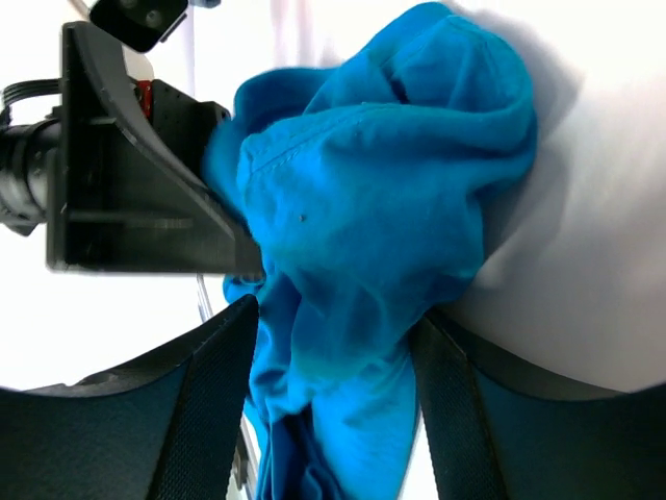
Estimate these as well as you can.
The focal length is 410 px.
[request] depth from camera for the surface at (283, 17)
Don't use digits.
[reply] twenty-eight centimetres
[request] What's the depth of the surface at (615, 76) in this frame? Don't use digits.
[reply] nine centimetres
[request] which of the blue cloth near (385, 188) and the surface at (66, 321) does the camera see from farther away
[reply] the surface at (66, 321)
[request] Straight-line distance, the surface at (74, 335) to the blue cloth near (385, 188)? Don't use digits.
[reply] eighty-three centimetres
